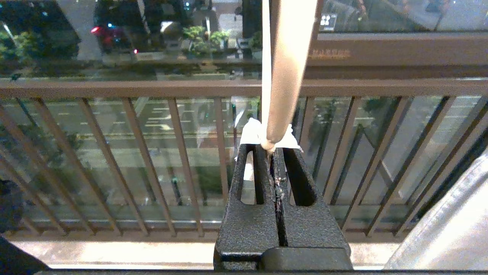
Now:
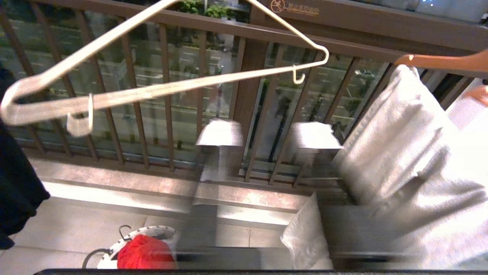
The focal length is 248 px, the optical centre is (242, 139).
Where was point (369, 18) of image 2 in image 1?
[416, 54]
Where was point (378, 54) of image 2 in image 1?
[431, 92]
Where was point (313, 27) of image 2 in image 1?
[346, 75]
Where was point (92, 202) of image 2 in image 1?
out of view
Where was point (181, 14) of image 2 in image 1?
[186, 86]
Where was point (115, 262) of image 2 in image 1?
out of view
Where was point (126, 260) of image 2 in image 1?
out of view
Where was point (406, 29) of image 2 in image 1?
[467, 58]
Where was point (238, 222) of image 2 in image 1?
out of view
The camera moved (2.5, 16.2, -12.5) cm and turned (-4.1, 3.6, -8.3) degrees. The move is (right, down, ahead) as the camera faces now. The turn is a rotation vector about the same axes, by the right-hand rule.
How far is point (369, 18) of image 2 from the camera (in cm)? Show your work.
Same point in image 1: (416, 54)
Lens distortion: small
With the camera's turn undone = (416, 54) rotated by (4.1, -3.6, 8.3) degrees = (409, 63)
Disparity in y = 63 - 18 = 45 px
Pixels from centre = 63 - 139 = -76 px
Depth = (focal length × move down - pixels from centre × move ahead) / disparity = (248 × 16.2 - (-76) × (-12.5)) / 45 = (4017.6 - 950) / 45 = 3067.6 / 45 = 68.2 cm
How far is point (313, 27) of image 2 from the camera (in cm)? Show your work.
Same point in image 1: (346, 75)
Lens distortion: small
With the camera's turn undone = (346, 75) rotated by (4.1, -3.6, 8.3) degrees = (339, 72)
Disparity in y = 72 - 27 = 45 px
Pixels from centre = 72 - 139 = -67 px
Depth = (focal length × move down - pixels from centre × move ahead) / disparity = (248 × 16.2 - (-67) × (-12.5)) / 45 = (4017.6 - 837.5) / 45 = 3180.1 / 45 = 70.7 cm
